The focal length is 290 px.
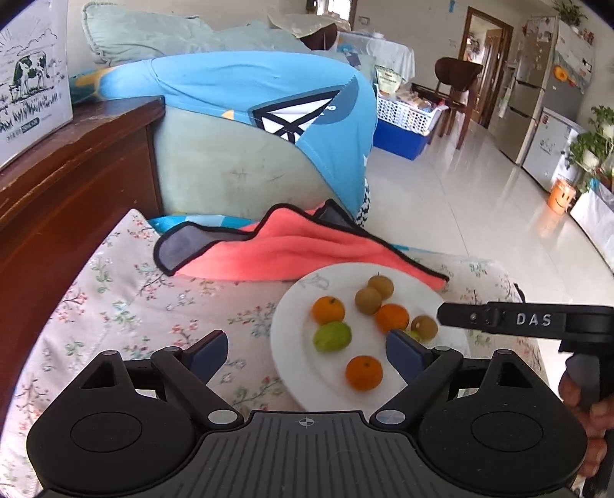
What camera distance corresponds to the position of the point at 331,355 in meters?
0.257

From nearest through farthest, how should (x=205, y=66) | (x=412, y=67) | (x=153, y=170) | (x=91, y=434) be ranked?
1. (x=91, y=434)
2. (x=205, y=66)
3. (x=153, y=170)
4. (x=412, y=67)

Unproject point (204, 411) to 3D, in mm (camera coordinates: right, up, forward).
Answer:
(-25, -36, 60)

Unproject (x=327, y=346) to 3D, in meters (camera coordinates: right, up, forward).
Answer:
(0.017, -0.072, 0.247)

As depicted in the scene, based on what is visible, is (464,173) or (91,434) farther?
(464,173)

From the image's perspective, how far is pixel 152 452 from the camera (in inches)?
1.65

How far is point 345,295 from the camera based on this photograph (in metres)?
0.310

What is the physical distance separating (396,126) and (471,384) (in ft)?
5.767

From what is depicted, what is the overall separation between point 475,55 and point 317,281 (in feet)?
17.016

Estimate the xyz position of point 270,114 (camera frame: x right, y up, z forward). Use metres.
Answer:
(-0.046, 0.186, 0.317)

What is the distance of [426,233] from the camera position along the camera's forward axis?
105.0cm

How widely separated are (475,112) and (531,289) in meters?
3.953

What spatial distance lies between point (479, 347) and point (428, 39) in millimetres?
4701

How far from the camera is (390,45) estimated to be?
1.702 meters

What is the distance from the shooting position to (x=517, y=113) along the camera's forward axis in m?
2.132

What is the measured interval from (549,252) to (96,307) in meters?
1.784

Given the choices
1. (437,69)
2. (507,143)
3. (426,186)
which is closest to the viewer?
(426,186)

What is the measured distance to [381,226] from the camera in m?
1.042

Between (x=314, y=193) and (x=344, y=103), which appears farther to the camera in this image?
(x=314, y=193)

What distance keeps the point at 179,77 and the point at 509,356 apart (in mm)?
430

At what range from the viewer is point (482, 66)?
1.553 metres

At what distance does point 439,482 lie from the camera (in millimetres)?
36
